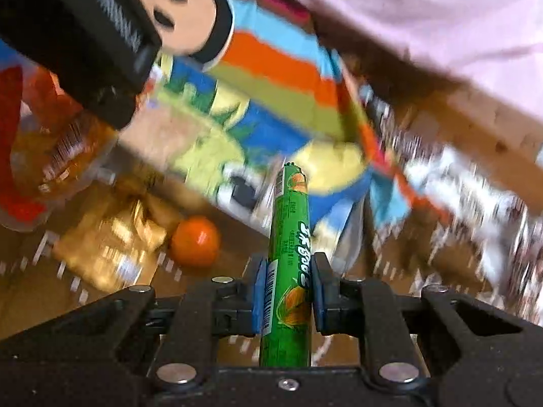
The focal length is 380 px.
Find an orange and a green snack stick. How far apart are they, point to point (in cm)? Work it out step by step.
Orange: pixel (196, 241), depth ≈ 24.6 cm
Green snack stick: pixel (288, 254), depth ≈ 13.2 cm
Difference in the image plane ≈ 6.4 cm
Depth difference = 24.6 − 13.2 = 11.4 cm
Total distance = √(difference in the image plane² + depth difference²) = √(6.4² + 11.4²) = 13.1 cm
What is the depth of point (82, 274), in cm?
19.1
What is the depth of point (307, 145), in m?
0.51
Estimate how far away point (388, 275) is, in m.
0.36
